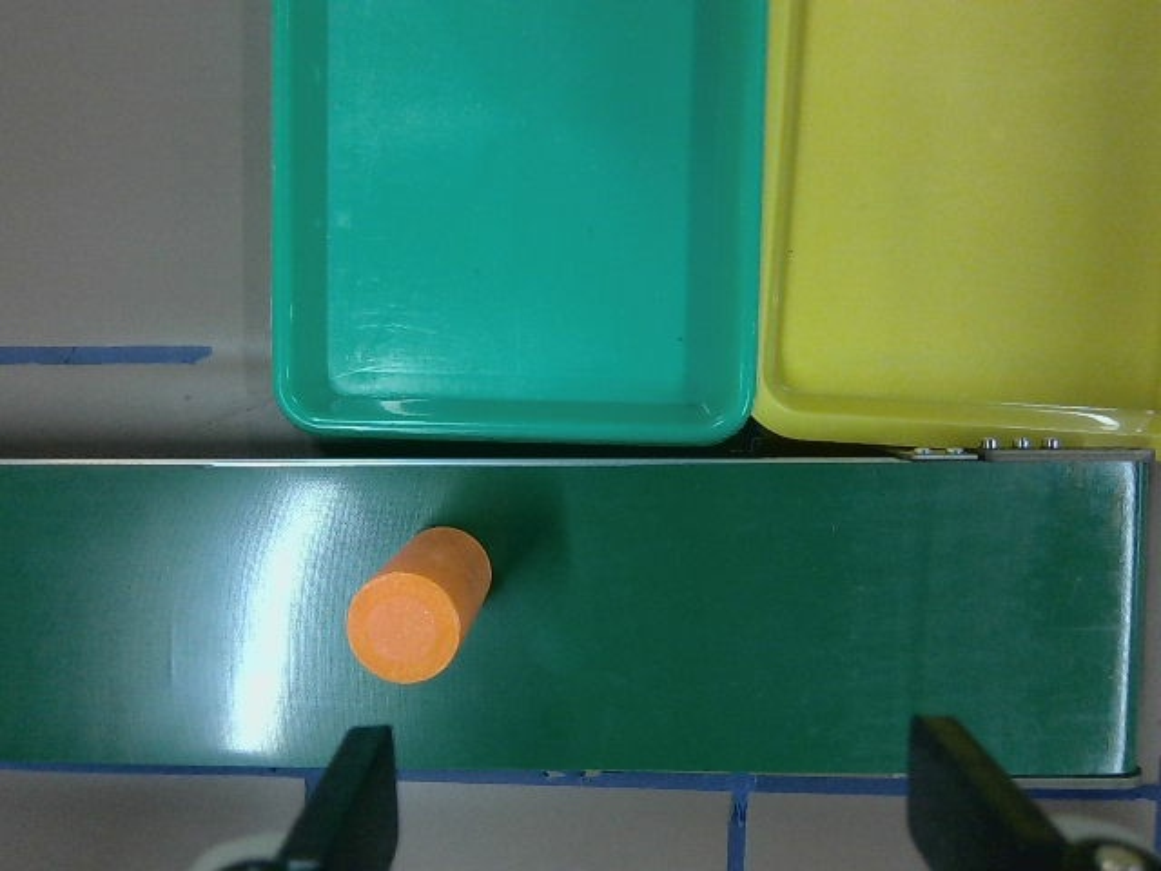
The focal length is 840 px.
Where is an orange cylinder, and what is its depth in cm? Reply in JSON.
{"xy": [409, 617], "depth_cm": 30.2}
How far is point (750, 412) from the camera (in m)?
0.432
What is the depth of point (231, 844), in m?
0.485
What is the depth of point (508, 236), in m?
0.453
